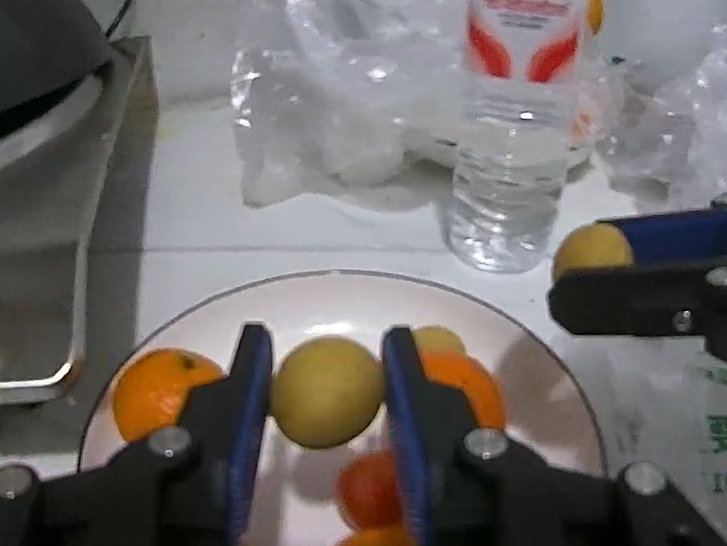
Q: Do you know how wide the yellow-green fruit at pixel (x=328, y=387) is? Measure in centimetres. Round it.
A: 2 cm
